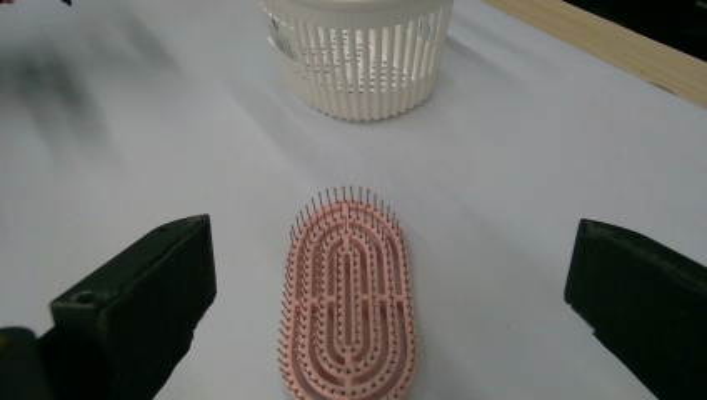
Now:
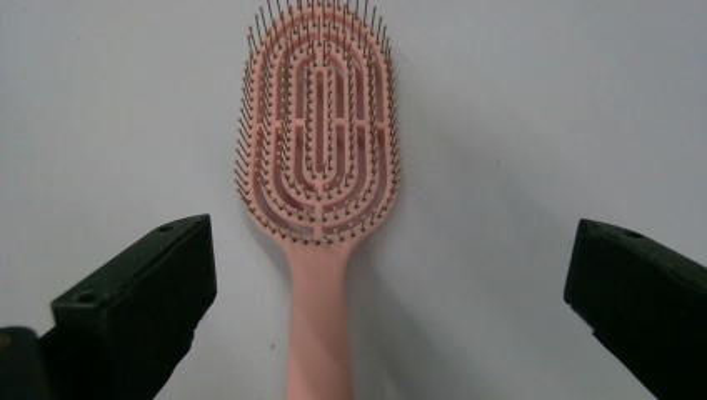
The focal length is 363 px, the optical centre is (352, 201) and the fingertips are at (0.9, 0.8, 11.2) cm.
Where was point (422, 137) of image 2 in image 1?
[436, 305]
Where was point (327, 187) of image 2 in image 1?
[355, 360]
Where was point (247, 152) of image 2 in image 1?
[287, 327]
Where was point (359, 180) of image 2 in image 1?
[383, 352]
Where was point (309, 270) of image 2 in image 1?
out of view
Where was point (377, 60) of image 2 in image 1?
[393, 242]
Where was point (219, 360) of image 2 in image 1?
out of view
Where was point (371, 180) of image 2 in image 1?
[393, 352]
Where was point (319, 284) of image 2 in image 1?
out of view
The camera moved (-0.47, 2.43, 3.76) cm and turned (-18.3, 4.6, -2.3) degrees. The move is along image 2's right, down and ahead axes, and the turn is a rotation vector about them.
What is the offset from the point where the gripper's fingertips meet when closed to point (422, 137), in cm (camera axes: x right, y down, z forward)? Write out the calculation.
Match in image 1: (436, 305)
Lens distortion: small
Corrected for the turn = (436, 305) rotated by (18.3, -4.6, 2.3) degrees = (401, 188)
Shift in y = 188 - 137 = 51 px
Pixels from centre = 188 - 201 = -13 px
Depth = (focal length × move down - pixels from centre × move ahead) / shift = (363 × 2.43 - (-13) × 3.76) / 51 = (882.09 - (-48.88)) / 51 = 930.97 / 51 = 18.3 cm
Right of the camera = (x - centre x) × depth / focal length = (422 - 352) × 18.3 / 363 = 3.5 cm
Down from the camera = (y - centre y) × depth / focal length = (137 - 201) × 18.3 / 363 = -3.2 cm
Offset = (right, down, depth) - fingertips = (3.5, -3.2, 18.3) - (0.9, 0.8, 11.2) = (2.6, -4.0, 7.1) cm
Would closing now pinch that exact spot? no
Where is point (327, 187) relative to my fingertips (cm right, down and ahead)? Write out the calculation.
Match in image 1: (355, 360)
Lens distortion: small
Corrected for the turn = (355, 360) rotated by (18.3, -4.6, 2.3) degrees = (323, 235)
Shift in y = 235 - 187 = 48 px
Pixels from centre = 235 - 201 = 34 px
Depth = (focal length × move down - pixels from centre × move ahead) / shift = (363 × 2.43 - 34 × 3.76) / 48 = (882.09 - 127.84) / 48 = 754.25 / 48 = 15.7 cm
Right of the camera = (x - centre x) × depth / focal length = (327 - 352) × 15.7 / 363 = -1.1 cm
Down from the camera = (y - centre y) × depth / focal length = (187 - 201) × 15.7 / 363 = -0.6 cm
Offset = (right, down, depth) - fingertips = (-1.1, -0.6, 15.7) - (0.9, 0.8, 11.2) = (-2.0, -1.4, 4.5) cm
Would closing now pinch that exact spot? no
